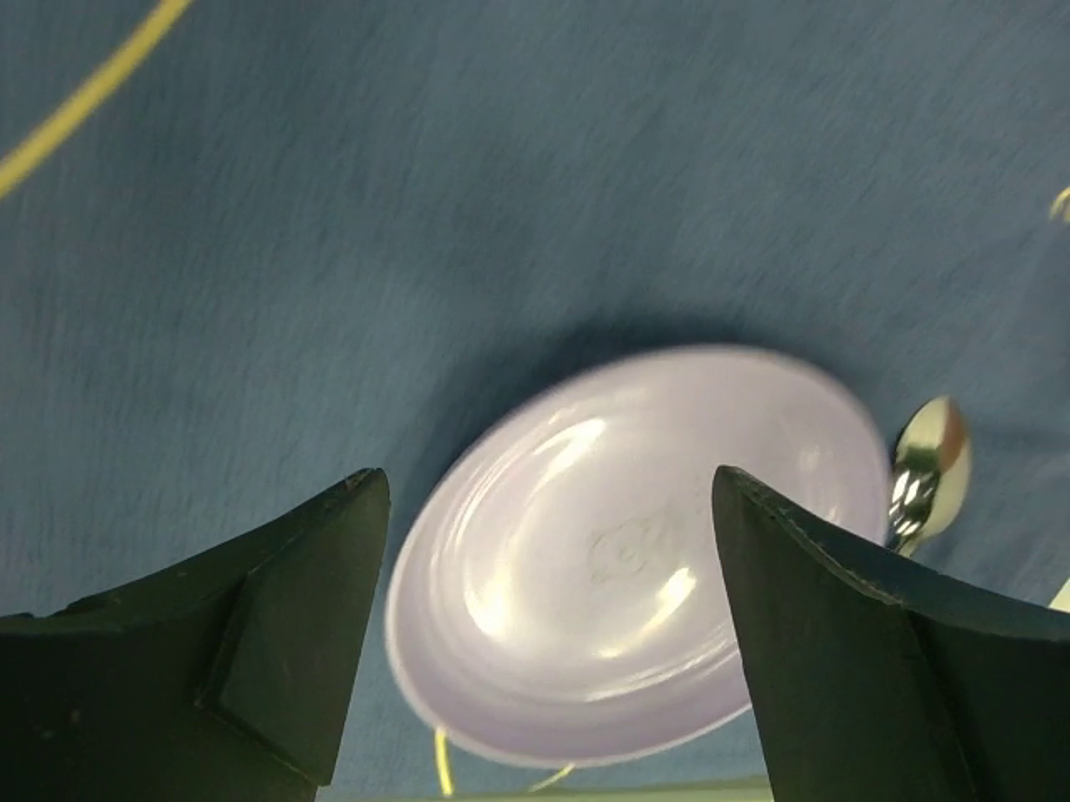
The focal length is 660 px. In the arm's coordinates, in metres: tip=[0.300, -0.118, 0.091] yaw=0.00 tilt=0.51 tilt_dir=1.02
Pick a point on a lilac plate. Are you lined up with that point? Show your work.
Lilac plate: at (644, 552)
Where the gripper would land: (487, 370)
Error right in the picture ≈ 0.061 m
Error up in the picture ≈ -0.090 m
Picture right, in the arm's axes = (cos(yaw), sin(yaw)) = (cos(0.00), sin(0.00)) = (1.000, 0.000)
Picture up, in the arm's axes = (-sin(yaw), cos(yaw)) = (0.000, 1.000)
Move = error right × picture right + error up × picture up = 0.061 × (1.000, 0.000) + (-0.090) × (0.000, 1.000) = (0.061, -0.090) m
Goal = tip + move = (0.300, -0.118) + (0.061, -0.090) = (0.361, -0.208) m
Length of the move = √(0.061² + (-0.090)²) = 0.109 m
Lined up (within 0.02 m)? 0.109 ≥ 0.02, so no
